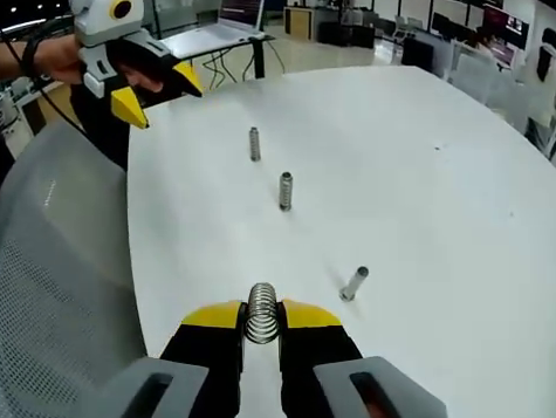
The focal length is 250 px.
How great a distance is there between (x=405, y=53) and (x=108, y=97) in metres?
4.978

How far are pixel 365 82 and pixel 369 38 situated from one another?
4.952m

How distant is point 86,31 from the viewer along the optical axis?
141 millimetres

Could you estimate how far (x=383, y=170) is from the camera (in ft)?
1.273

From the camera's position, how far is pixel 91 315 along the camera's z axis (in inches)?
8.42

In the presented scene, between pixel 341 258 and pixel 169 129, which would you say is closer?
pixel 341 258

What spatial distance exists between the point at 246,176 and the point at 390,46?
5.662m

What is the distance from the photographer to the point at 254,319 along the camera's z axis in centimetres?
11.2

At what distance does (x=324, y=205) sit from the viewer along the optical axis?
1.107ft

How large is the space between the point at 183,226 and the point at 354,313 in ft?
0.775

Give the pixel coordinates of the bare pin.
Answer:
[352,283]

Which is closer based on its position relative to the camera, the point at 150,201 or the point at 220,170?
the point at 150,201

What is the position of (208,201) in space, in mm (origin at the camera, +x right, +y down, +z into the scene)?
(-97, -10, 341)

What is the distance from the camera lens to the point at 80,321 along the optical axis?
0.194 m

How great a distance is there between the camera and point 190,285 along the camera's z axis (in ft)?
0.847

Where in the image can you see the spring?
(261, 313)

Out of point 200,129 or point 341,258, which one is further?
point 200,129

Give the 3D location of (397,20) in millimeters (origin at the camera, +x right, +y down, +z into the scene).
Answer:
(2690, -3934, 3700)

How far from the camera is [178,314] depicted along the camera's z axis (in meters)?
0.234
